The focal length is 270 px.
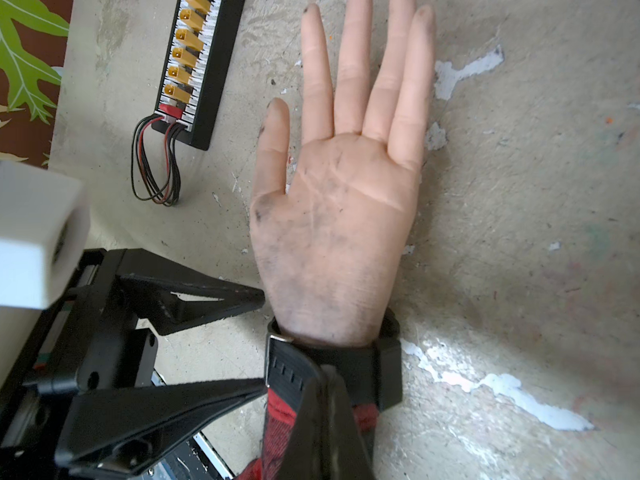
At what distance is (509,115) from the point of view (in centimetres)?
13.1

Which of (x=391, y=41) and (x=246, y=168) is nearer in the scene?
(x=391, y=41)

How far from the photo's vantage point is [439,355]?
0.15 meters

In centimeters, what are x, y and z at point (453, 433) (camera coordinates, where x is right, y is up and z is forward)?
(7.1, -9.7, 14.4)

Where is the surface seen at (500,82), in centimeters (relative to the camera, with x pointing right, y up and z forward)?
(9.0, 7.3, 13.3)

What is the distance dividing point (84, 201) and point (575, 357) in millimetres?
216

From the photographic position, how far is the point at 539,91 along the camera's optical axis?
0.412 feet

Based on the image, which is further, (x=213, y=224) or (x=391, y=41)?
(x=213, y=224)

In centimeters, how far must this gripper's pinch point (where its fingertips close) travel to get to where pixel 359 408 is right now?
2.9

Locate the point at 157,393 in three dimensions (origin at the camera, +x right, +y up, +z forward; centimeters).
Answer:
(-7.1, -6.2, 11.8)

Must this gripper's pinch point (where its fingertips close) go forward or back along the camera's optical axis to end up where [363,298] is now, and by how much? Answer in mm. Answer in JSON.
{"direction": "forward", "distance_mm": 24}

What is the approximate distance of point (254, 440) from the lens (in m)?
0.22

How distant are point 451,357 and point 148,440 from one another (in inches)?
6.30

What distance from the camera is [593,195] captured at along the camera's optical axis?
0.12 meters

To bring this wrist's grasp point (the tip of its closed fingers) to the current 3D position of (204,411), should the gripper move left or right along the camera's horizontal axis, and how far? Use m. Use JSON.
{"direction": "left", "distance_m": 0.061}

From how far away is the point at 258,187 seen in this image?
5.76 inches

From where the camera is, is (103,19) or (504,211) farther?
(103,19)

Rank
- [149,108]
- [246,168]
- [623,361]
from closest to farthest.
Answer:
[623,361] → [246,168] → [149,108]

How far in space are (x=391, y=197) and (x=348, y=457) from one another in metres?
0.09

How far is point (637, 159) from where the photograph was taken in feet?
0.36

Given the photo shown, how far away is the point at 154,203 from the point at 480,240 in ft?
0.91

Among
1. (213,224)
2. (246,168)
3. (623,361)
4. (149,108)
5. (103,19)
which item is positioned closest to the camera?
(623,361)

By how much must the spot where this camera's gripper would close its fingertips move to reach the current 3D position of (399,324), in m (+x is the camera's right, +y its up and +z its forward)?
(0.042, 0.008, 0.050)

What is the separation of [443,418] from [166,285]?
168 millimetres

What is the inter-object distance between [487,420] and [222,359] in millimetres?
197

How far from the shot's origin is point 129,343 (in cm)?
15.9

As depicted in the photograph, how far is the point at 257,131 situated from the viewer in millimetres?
215
